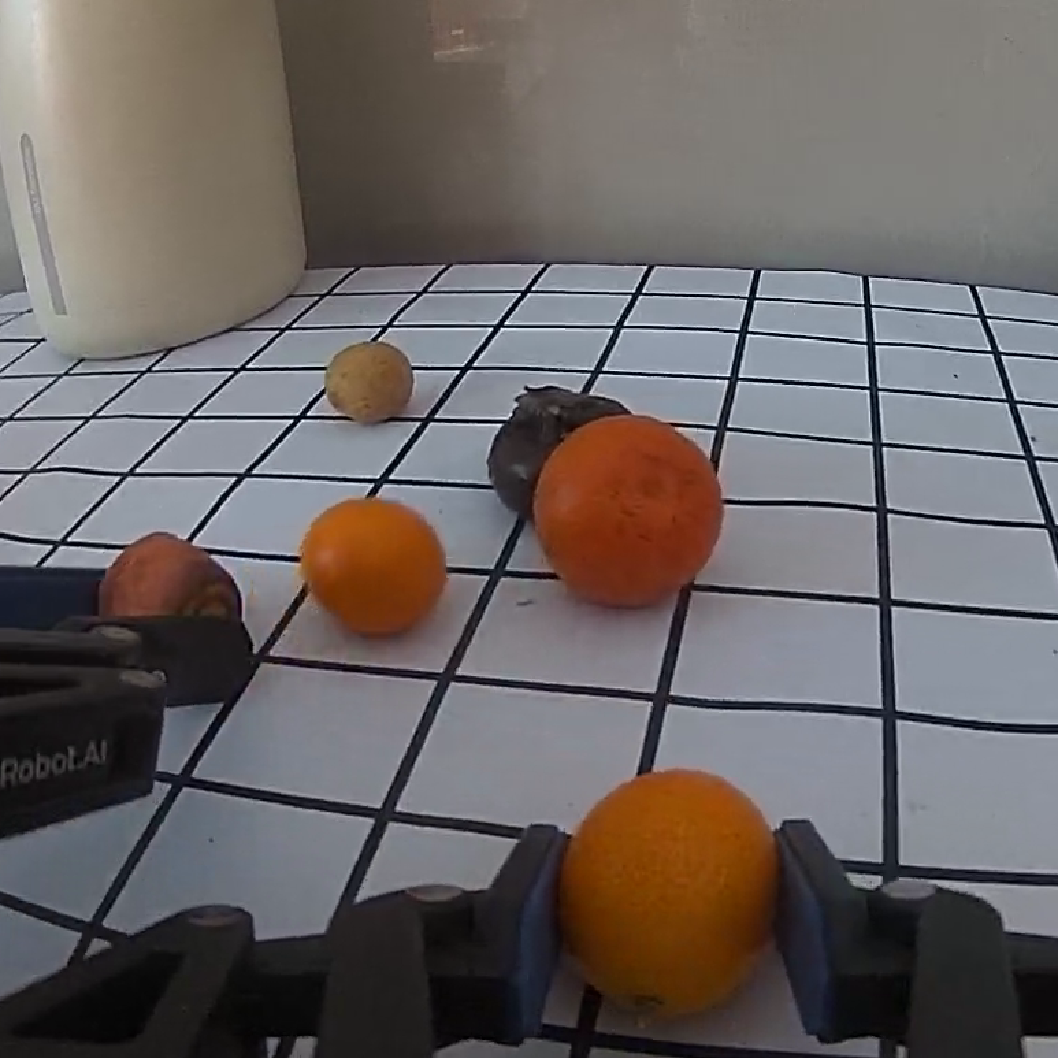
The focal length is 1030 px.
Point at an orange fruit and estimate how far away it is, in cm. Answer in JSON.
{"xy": [669, 871], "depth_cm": 12.7}
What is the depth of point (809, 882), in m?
0.114
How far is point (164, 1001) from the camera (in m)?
0.070
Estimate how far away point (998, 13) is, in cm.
38.1
